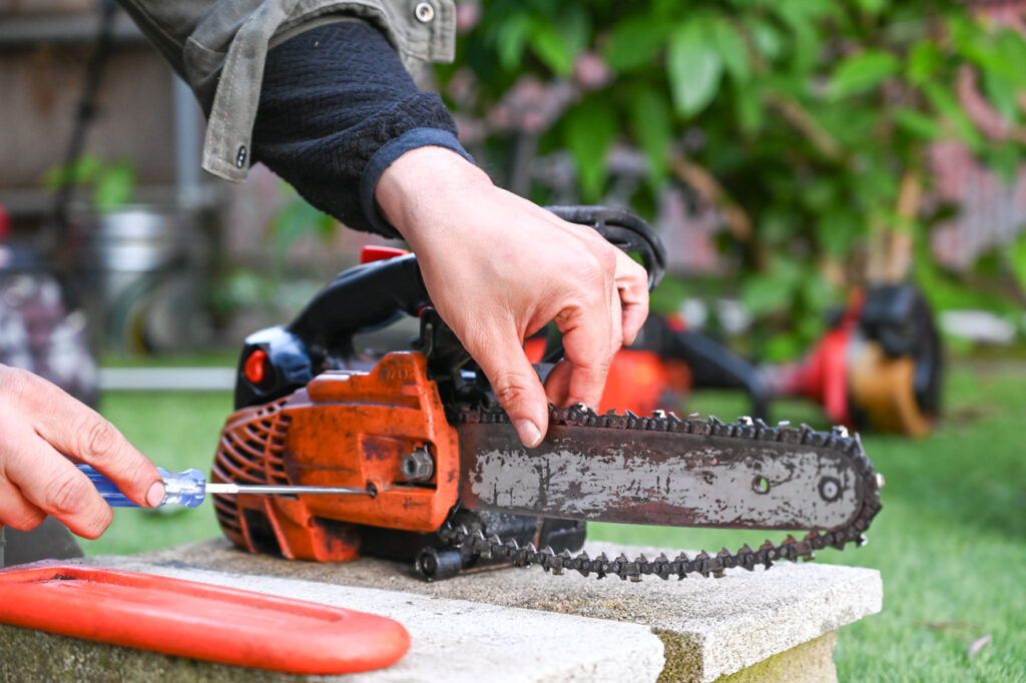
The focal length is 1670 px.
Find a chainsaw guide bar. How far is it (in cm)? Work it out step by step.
Position in the image: (707, 449)
Endpoints: (461, 482), (877, 492)
Span in pixels = √((877 - 461)² + (492 - 482)²) = 416 px
Physical span ≈ 24.3 cm
Depth = focal length × physical span / span in pixels = 1670 × 24.3 / 416 = 97.6 cm
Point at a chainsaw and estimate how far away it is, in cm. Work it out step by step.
Position in the image: (482, 459)
Endpoints: (230, 418), (878, 500)
Span in pixels = √((878 - 230)² + (500 - 418)²) = 653 px
Physical span ≈ 40.9 cm
Depth = focal length × physical span / span in pixels = 1670 × 40.9 / 653 = 104.6 cm
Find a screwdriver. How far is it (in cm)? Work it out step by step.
Position in the image: (199, 488)
Endpoints: (76, 466), (376, 490)
Span in pixels = √((376 - 76)² + (490 - 466)²) = 301 px
Physical span ≈ 17.8 cm
Depth = focal length × physical span / span in pixels = 1670 × 17.8 / 301 = 98.8 cm
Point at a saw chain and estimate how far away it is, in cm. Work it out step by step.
Position in the image: (681, 559)
Endpoints: (438, 531), (882, 485)
Span in pixels = √((882 - 438)² + (531 - 485)²) = 446 px
Physical span ≈ 26.1 cm
Depth = focal length × physical span / span in pixels = 1670 × 26.1 / 446 = 97.7 cm
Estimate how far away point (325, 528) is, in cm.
112.2
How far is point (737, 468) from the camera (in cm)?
96.0
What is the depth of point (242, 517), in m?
1.16
